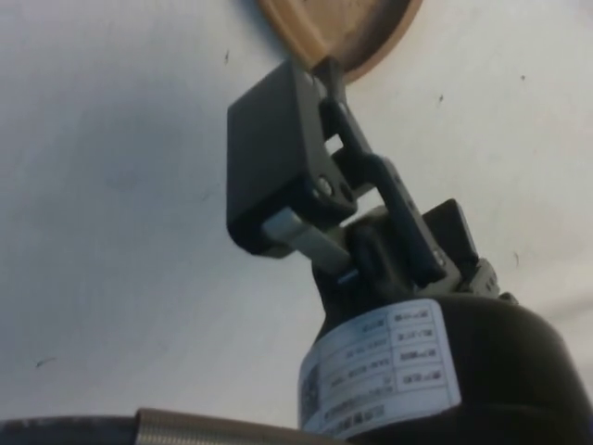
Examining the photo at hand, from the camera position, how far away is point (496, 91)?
0.334m

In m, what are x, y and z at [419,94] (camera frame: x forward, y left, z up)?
(0.327, -0.070, 0.080)

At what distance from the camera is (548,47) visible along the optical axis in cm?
32.4

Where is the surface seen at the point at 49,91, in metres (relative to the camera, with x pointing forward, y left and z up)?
(0.289, 0.126, 0.072)

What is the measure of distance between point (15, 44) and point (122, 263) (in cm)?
13.9

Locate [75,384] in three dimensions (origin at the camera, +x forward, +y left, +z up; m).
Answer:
(0.405, 0.159, -0.108)

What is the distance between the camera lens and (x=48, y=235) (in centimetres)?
33.5

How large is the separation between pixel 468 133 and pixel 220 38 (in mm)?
160

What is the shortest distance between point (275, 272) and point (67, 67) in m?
0.178

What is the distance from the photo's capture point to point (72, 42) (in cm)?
27.8

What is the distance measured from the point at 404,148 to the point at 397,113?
0.080 ft

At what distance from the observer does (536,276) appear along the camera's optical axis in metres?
0.429

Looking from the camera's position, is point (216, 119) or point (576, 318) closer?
point (216, 119)

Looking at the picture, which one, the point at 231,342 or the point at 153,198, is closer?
the point at 153,198

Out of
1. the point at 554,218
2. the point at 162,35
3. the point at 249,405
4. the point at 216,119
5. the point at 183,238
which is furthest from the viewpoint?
the point at 249,405

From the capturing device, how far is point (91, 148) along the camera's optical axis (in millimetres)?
309

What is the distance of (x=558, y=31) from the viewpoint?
1.048 feet

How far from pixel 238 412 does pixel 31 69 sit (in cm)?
29.6

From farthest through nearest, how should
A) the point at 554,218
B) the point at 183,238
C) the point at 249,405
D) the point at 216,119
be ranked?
the point at 249,405 > the point at 554,218 > the point at 183,238 > the point at 216,119

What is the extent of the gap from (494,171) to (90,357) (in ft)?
0.984

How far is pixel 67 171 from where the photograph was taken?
1.032 feet

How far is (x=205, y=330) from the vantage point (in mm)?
399

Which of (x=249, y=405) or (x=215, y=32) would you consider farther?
(x=249, y=405)
